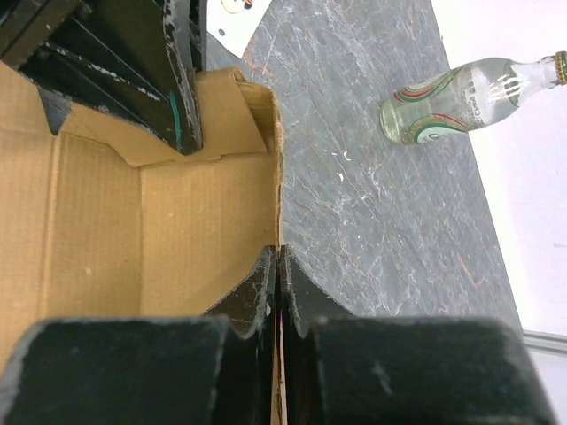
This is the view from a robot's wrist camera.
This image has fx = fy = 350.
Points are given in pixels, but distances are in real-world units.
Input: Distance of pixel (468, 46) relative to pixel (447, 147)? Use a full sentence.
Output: A straight line from pixel (447, 147) to pixel (468, 46) would be 172 mm long.
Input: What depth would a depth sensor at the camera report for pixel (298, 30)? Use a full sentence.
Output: Relative to the camera, pixel (298, 30) sits at a depth of 321 mm.
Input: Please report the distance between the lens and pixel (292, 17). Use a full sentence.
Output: The estimated depth of pixel (292, 17) from the camera is 318 mm.
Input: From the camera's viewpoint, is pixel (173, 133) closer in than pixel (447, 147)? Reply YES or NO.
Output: YES
